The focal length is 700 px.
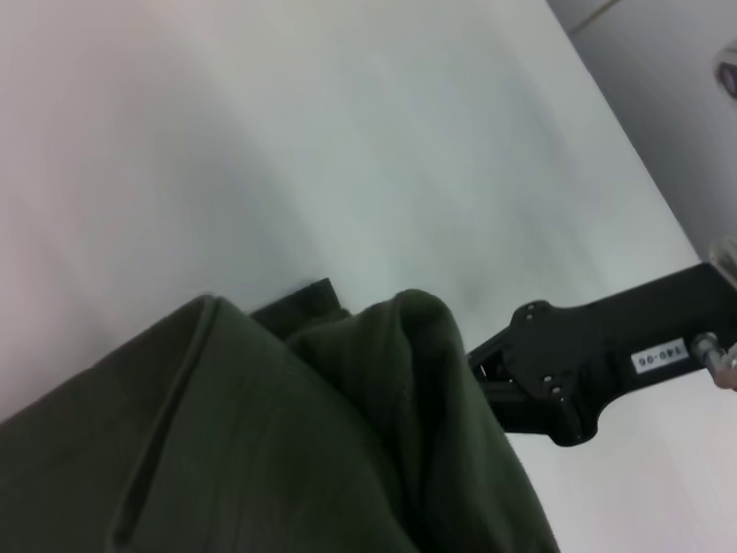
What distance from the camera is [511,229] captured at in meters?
0.466

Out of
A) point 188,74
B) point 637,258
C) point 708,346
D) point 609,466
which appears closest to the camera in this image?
point 708,346

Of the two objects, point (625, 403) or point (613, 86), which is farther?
point (613, 86)

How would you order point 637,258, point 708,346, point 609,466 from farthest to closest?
point 637,258
point 609,466
point 708,346

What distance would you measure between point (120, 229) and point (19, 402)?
3.31 inches

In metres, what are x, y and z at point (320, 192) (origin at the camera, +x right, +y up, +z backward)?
(-0.022, 0.048, -0.381)

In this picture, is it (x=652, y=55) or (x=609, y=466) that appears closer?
(x=609, y=466)

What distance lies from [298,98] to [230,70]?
0.136ft

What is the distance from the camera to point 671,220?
58.9cm

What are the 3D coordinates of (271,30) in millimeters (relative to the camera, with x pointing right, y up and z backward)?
(-51, 142, -400)

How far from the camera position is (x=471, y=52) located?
0.503 metres

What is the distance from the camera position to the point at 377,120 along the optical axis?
0.425 meters

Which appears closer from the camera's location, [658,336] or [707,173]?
[658,336]

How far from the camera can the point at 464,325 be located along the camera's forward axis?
41.2cm

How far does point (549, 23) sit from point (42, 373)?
48.1 centimetres

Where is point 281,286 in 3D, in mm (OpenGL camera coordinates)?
(-39, -2, -347)

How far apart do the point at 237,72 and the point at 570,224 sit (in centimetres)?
26.2

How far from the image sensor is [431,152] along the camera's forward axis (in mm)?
445

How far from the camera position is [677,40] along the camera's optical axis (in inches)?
22.50

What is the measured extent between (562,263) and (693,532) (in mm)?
198

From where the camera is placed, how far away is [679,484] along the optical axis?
0.479 metres

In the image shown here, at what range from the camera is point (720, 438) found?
20.67 inches

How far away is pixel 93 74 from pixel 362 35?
0.592 ft
